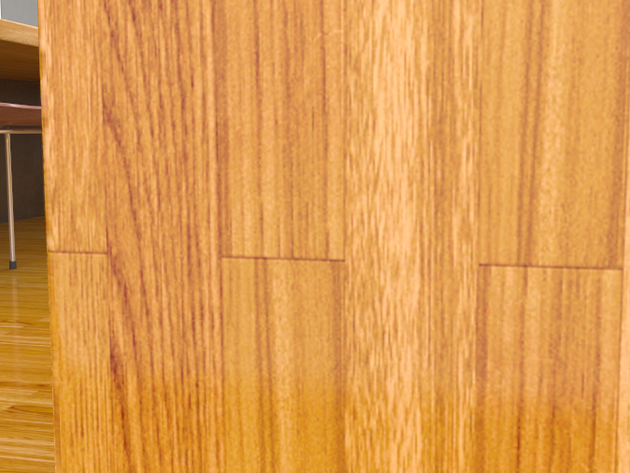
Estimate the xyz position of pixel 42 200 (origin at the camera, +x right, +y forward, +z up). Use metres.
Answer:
(-1.15, 3.44, 0.15)

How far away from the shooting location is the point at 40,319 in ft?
4.94

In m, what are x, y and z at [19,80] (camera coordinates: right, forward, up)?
(-1.18, 3.25, 0.62)

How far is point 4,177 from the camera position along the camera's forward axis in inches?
125

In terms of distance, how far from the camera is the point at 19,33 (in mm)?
1963

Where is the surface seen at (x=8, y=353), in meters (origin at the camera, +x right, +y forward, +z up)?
(-0.47, 1.27, -0.18)

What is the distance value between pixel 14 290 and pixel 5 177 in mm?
1527

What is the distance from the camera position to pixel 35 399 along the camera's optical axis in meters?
1.05

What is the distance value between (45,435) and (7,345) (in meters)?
0.44

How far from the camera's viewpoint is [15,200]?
10.6ft

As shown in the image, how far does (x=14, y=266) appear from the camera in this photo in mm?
2068

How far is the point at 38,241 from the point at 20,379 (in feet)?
5.11

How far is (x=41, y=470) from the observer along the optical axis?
83 centimetres

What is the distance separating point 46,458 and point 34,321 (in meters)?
0.68

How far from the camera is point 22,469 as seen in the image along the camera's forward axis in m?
0.83

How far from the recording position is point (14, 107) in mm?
1603

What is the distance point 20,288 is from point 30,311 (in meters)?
0.27

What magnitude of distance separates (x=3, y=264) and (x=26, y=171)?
1.26m
